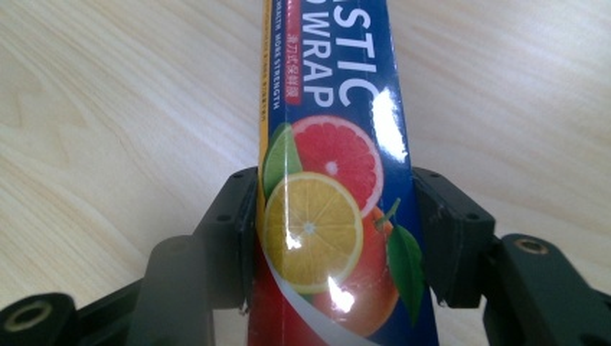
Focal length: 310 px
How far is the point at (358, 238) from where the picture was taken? Around 76 mm.
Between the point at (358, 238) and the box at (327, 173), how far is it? That's roughly 18 mm.
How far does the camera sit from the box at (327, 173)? The depth is 81 mm.
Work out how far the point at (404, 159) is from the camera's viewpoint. The camera is 85 mm from the point at (404, 159).
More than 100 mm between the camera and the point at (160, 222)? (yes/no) yes
